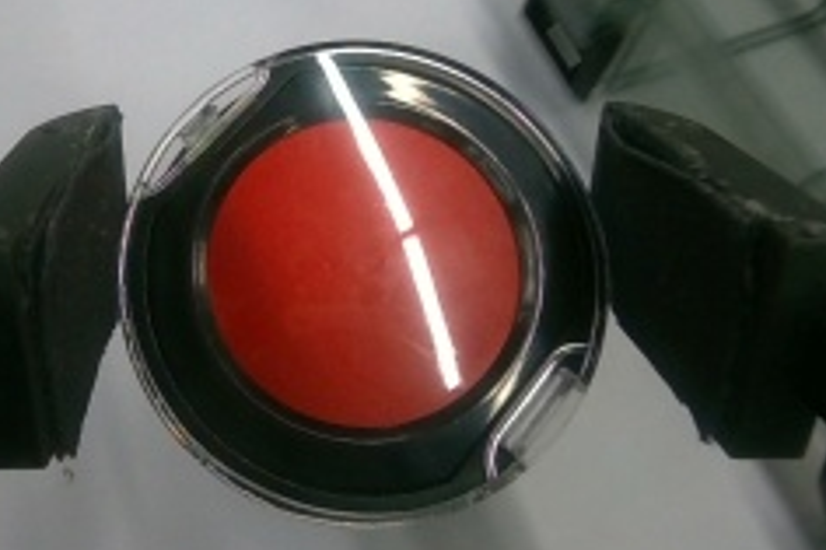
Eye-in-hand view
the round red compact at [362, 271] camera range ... 3.3 inches.
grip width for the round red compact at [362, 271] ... 2.2 inches.
